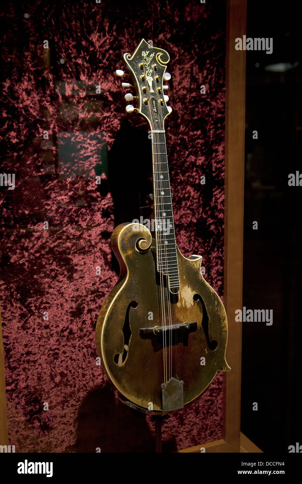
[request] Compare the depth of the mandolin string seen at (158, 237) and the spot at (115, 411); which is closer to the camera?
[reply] mandolin string seen at (158, 237)
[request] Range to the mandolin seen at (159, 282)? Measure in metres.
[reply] 0.85
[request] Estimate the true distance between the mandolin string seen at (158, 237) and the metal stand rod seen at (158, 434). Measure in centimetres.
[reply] 38
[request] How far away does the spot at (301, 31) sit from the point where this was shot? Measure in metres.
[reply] 0.88
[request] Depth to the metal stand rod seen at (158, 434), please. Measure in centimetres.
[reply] 90
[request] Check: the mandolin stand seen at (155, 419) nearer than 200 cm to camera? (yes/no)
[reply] Yes
